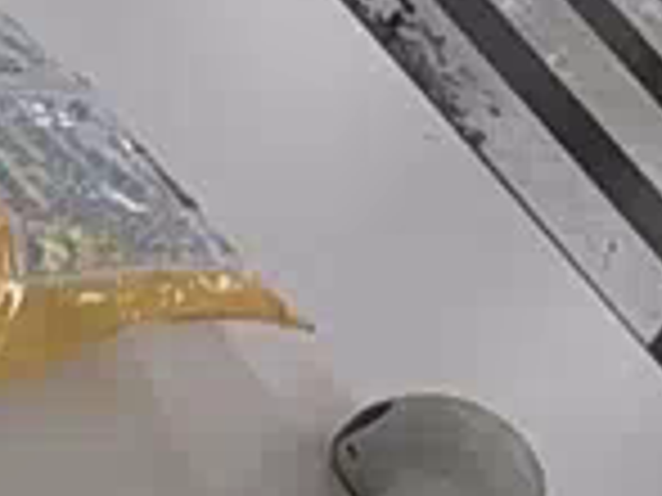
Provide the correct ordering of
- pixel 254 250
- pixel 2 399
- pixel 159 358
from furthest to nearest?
1. pixel 254 250
2. pixel 159 358
3. pixel 2 399

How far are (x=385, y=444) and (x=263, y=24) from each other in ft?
0.987

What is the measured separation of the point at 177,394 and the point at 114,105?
15.0cm

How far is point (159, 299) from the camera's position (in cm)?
31.9

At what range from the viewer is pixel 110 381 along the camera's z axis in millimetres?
347

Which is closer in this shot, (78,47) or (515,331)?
(78,47)

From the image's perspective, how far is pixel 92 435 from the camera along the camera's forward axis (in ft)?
1.076

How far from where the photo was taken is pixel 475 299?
54.0 centimetres

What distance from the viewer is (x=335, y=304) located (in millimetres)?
461

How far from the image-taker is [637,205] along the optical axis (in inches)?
114.22

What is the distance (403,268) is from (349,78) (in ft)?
0.454

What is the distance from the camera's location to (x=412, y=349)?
0.477 m

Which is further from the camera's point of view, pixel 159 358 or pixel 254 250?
pixel 254 250

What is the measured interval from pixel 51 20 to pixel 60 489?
24.1 centimetres

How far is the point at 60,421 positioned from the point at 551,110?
2713mm

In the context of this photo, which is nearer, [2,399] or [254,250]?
[2,399]

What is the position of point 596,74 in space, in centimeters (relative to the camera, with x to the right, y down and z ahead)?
(80.3, -53.4, 332.2)

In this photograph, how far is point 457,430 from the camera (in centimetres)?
33.4

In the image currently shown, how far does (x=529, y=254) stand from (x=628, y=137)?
2688 mm

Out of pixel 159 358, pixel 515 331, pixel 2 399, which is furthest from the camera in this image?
pixel 515 331

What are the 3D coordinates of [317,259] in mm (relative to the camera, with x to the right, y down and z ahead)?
(-9, 6, 471)

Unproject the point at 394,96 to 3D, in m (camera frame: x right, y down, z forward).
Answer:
(0.034, -0.090, 0.615)

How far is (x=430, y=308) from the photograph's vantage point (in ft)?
1.665
